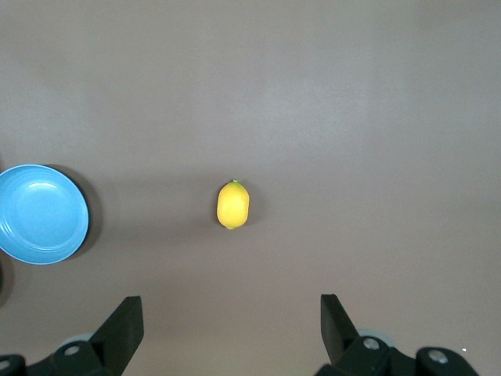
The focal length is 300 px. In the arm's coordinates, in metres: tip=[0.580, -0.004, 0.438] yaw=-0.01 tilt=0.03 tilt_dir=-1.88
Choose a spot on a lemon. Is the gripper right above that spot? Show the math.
Lemon: at (233, 196)
Spot straight below the gripper: (246, 190)
Gap right in the picture ≈ -0.023 m
Gap up in the picture ≈ -0.007 m
Picture right, in the arm's axes = (cos(yaw), sin(yaw)) = (cos(-0.01), sin(-0.01)) = (1.000, -0.010)
Picture up, in the arm's axes = (-sin(yaw), cos(yaw)) = (0.010, 1.000)
Move = gap right × picture right + gap up × picture up = -0.023 × (1.000, -0.010) + (-0.007) × (0.010, 1.000) = (-0.023, -0.007) m
New position = tip + move = (0.580, -0.004) + (-0.023, -0.007) = (0.557, -0.011) m
Distance to move = √((-0.023)² + (-0.007)²) = 0.024 m
Lined up (within 0.02 m)? 0.024 ≥ 0.02, so no
